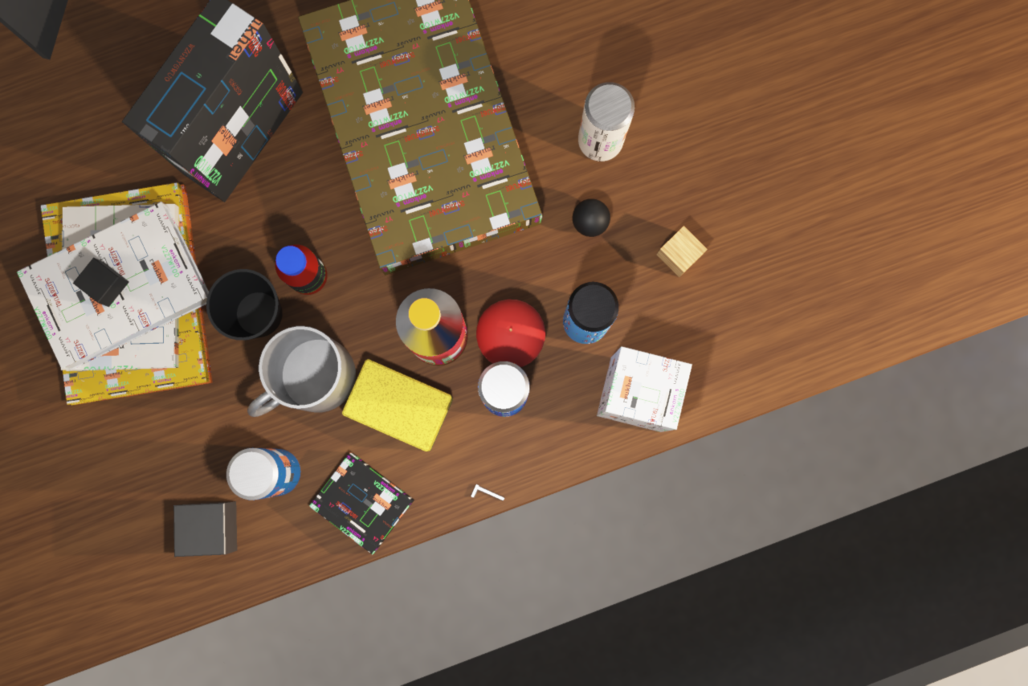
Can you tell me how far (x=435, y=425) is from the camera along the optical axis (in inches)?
50.07

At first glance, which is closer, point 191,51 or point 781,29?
point 191,51

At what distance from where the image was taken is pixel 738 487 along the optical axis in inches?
85.98

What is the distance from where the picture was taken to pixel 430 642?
2156 mm

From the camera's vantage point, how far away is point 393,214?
1.282 metres

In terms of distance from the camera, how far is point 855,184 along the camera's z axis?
1.340 metres

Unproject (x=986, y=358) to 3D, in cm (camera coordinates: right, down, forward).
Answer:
(91.0, 3.0, 220.8)

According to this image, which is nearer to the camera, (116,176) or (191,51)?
(191,51)

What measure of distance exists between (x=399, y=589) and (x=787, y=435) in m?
0.793

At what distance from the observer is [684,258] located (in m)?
1.294

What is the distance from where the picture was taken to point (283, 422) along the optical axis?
131.3 cm

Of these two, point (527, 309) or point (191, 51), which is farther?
point (527, 309)

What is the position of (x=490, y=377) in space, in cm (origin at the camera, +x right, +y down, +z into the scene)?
(-2.4, 3.5, 118.4)

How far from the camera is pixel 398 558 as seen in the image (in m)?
2.171

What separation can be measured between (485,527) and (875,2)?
3.973 feet

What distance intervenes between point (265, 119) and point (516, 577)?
1152mm

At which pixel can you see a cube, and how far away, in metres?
[681,251], 1.294 metres

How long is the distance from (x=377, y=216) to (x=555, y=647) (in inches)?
37.50
